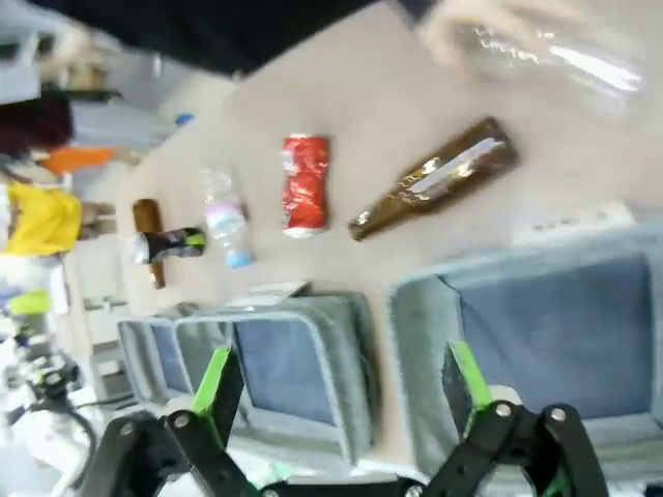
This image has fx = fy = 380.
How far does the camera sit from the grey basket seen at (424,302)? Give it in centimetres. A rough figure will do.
38 centimetres, roughly.

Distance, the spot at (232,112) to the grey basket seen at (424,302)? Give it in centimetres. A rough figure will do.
Straight line: 44 centimetres.

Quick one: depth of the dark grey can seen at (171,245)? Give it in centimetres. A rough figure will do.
60 centimetres or so.

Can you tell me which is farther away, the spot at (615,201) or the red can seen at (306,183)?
It would be the red can seen at (306,183).

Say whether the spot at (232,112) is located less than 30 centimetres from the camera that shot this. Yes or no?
No.

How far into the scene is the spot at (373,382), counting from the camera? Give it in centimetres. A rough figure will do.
It's roughly 44 centimetres from the lens.

